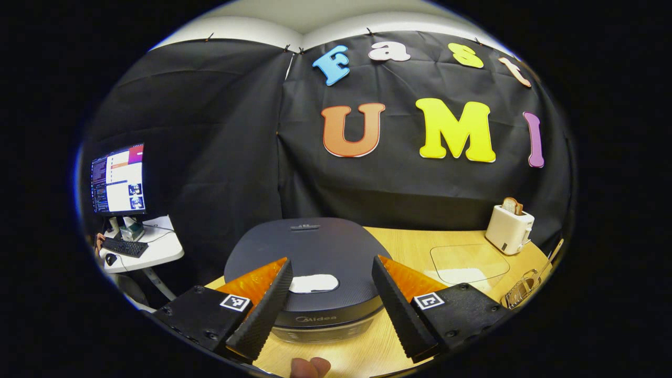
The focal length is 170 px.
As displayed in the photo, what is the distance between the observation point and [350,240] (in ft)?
0.713

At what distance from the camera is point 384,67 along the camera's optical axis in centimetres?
54.8

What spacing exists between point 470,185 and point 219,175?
1089 mm

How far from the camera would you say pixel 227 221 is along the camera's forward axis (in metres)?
0.716

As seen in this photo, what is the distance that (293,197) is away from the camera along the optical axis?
0.861 m

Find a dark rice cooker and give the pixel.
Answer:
[310, 262]

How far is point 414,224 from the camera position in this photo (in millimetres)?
627

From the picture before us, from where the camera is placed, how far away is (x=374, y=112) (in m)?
0.633

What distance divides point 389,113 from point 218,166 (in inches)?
32.56

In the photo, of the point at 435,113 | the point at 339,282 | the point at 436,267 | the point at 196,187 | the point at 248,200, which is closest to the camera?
the point at 339,282

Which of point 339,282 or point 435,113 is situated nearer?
point 339,282

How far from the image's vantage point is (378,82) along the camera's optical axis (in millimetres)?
590

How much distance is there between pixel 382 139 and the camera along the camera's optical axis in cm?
63.0

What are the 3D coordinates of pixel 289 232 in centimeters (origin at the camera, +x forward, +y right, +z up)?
(23.5, -6.7, -7.1)

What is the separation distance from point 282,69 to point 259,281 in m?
1.188

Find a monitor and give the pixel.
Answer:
(120, 179)

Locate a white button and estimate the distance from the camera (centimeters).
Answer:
[313,283], 13.4 centimeters

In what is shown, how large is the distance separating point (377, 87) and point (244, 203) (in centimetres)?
91.3

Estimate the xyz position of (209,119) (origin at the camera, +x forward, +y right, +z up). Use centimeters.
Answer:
(56.6, -60.8, 39.2)

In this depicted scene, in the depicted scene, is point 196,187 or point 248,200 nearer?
point 196,187
